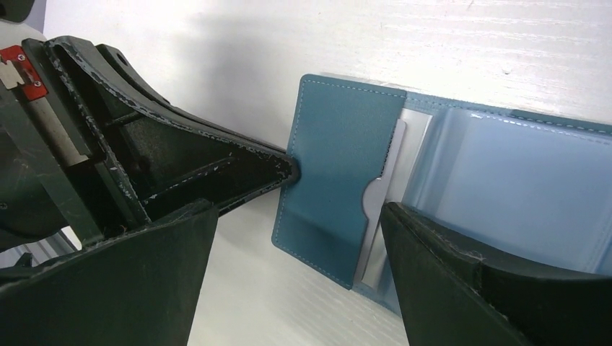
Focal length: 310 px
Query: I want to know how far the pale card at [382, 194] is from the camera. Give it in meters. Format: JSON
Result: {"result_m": 0.154}
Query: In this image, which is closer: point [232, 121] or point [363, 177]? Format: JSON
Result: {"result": "point [363, 177]"}
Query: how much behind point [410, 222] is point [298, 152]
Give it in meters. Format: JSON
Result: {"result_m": 0.067}
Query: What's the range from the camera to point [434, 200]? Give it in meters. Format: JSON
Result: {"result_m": 0.143}
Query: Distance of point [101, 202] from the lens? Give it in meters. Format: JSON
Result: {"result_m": 0.136}
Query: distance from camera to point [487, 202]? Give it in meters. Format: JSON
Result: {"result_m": 0.131}
